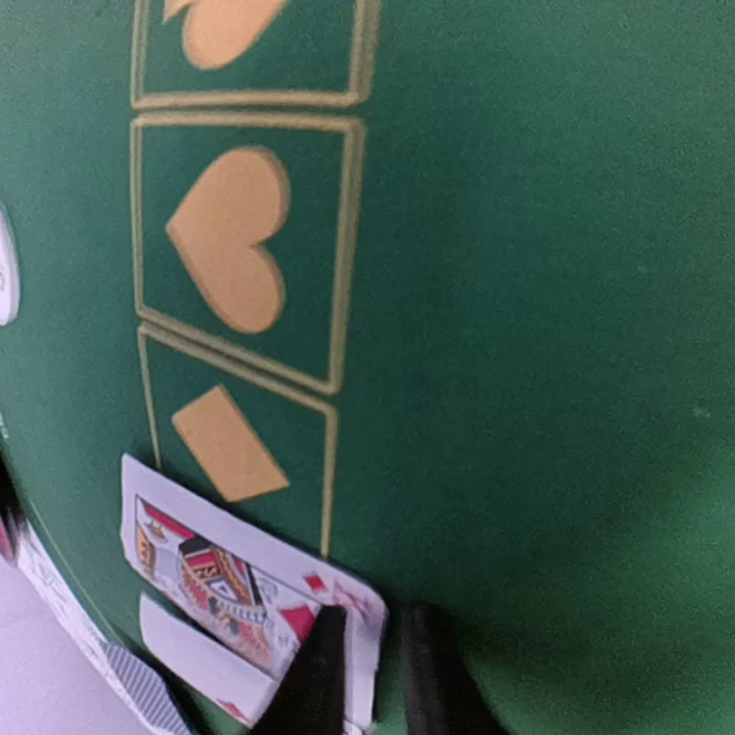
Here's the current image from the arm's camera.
distance left right from fingers to the face-up card near (251, 590)? Looks like 2.9 centimeters left.
What is the depth gap between the gripper fingertips and the face-up card near (251, 590), along the approach direction only? About 1.5 centimeters along the axis.
